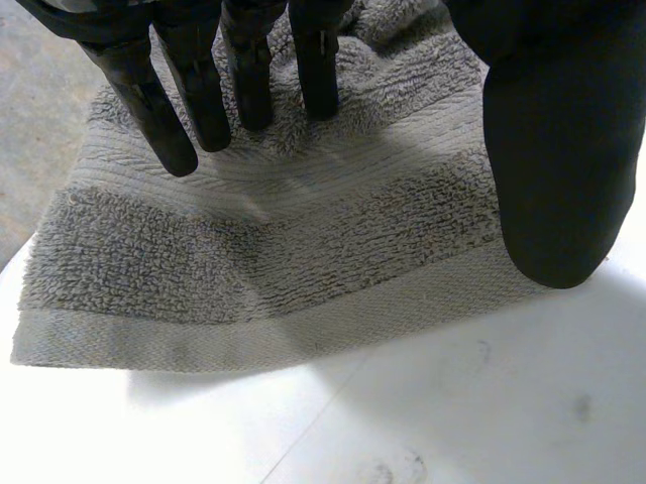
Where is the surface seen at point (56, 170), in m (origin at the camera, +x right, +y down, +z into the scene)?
(-0.355, -0.099, 0.521)

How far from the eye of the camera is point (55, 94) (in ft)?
1.60

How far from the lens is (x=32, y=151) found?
0.50 m

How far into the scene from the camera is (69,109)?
501 millimetres

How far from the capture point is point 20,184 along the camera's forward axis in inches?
19.95

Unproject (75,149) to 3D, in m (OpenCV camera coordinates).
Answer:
(-0.331, -0.127, 0.522)

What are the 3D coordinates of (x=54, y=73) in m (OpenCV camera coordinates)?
(-0.330, -0.211, 0.479)

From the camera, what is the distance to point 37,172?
51.2cm

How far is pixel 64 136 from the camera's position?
0.51 metres

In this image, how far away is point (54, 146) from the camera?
509mm

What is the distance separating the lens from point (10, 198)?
507mm

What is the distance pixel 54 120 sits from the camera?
49.8cm
